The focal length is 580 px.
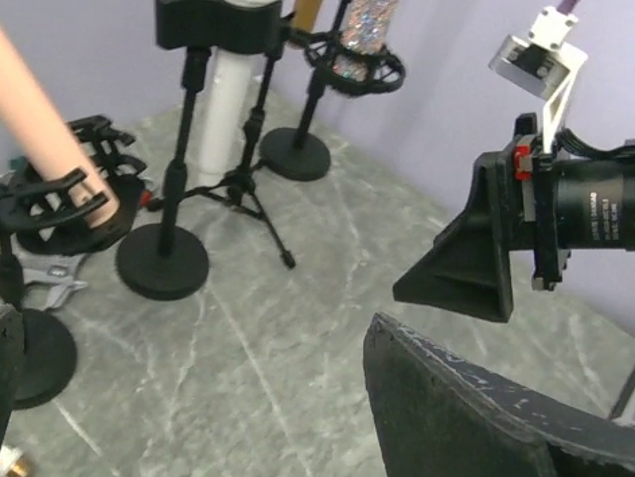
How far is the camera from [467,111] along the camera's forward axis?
853 millimetres

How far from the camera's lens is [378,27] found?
1.814 feet

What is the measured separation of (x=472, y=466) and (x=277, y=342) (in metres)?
0.556

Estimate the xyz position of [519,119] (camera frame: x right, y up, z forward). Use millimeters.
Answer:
(136, 82, 431)

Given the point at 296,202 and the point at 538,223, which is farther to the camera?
the point at 296,202

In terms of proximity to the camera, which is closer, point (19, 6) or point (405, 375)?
point (405, 375)

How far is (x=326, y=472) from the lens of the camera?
1.810 feet

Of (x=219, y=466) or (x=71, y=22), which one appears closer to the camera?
(x=219, y=466)

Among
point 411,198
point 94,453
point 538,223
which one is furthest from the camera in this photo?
point 411,198

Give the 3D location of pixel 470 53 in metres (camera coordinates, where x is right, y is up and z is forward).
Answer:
(0.196, 0.243, 0.815)

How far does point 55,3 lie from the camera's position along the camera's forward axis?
0.610 meters

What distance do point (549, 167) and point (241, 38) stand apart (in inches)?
9.60

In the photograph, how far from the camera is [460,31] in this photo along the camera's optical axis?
80.9 centimetres

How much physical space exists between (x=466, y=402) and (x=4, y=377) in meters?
0.100

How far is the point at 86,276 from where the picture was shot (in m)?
0.620

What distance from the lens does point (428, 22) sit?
2.715 ft

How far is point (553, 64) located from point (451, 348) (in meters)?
0.412

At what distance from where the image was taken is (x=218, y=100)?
0.505 m

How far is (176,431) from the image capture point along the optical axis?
0.531 m

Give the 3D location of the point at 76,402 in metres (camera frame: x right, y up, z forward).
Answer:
(-0.228, -0.156, 0.518)

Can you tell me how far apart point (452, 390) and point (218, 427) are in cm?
48.9

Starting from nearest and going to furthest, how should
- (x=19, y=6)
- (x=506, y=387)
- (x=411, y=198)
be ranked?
(x=506, y=387)
(x=19, y=6)
(x=411, y=198)

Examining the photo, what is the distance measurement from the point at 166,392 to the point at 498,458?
51.6 centimetres
